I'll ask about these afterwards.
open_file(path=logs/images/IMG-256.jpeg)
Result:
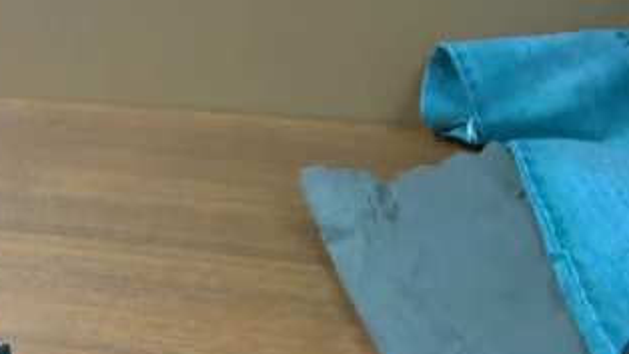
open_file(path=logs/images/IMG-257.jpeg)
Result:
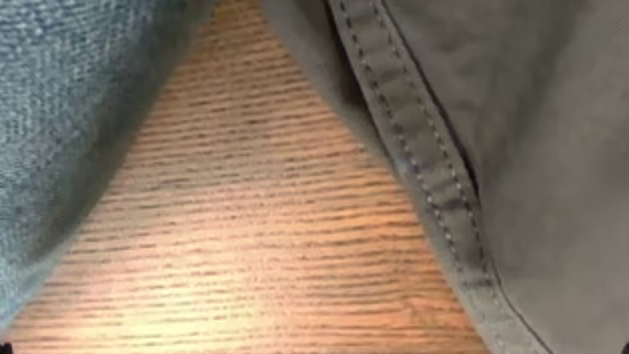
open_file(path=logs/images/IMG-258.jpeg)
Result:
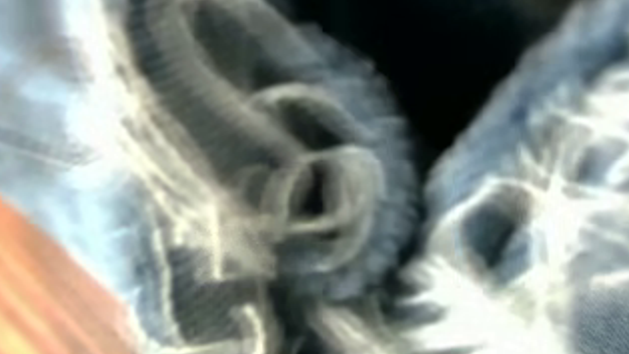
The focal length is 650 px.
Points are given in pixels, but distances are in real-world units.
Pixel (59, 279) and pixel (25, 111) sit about 108 mm from each other.
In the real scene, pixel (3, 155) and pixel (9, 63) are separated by 54 mm, point to point.
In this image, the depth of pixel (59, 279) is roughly 408 mm.
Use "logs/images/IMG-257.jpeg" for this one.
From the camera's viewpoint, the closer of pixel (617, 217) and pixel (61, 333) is pixel (617, 217).
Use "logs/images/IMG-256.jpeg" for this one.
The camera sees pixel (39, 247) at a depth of 439 mm.
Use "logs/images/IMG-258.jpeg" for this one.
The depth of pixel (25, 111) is 370 mm.
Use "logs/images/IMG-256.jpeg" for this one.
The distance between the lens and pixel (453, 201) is 456 mm.
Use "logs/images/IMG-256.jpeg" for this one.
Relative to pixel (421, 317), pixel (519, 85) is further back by 182 mm.
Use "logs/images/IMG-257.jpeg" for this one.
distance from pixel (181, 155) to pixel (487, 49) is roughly 76 mm
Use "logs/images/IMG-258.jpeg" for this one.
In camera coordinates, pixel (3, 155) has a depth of 382 mm.
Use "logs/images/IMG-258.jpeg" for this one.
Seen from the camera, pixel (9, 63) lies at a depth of 373 mm.
